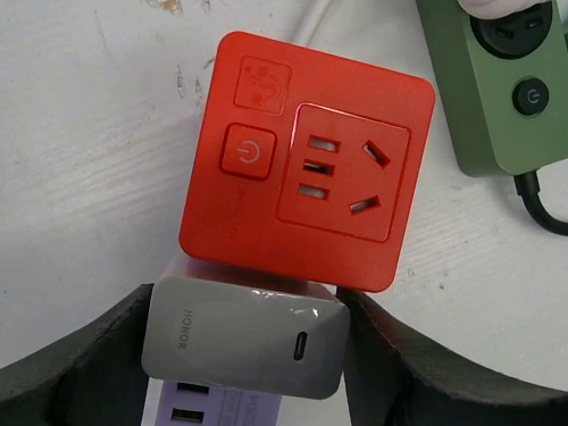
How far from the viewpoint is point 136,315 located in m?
0.12

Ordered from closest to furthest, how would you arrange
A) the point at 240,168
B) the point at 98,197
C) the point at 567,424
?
1. the point at 567,424
2. the point at 240,168
3. the point at 98,197

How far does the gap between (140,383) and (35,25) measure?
0.15 m

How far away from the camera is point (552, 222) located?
21.7cm

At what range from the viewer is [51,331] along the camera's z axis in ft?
0.63

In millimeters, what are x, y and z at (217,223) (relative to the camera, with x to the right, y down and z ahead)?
(-16, 3, 108)

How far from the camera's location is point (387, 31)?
0.21m

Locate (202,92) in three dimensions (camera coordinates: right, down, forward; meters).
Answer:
(-0.036, -0.053, 0.196)

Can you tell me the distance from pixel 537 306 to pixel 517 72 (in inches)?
4.79

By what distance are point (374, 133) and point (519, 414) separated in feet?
0.25

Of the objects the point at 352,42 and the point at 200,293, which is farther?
the point at 352,42

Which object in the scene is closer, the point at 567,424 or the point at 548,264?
the point at 567,424

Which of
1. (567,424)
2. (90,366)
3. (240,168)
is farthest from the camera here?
(240,168)

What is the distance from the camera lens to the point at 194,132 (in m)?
0.20

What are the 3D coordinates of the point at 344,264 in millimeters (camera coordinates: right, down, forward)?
(15, 13, 113)

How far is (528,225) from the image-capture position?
8.97 inches

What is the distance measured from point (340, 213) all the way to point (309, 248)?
0.01m

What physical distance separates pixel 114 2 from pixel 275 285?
14.7 centimetres

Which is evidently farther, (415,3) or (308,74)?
(415,3)

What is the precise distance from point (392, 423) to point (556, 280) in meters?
0.19

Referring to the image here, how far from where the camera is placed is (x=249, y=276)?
0.12 meters

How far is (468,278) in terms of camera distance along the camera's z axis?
8.83 inches

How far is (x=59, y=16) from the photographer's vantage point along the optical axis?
184mm
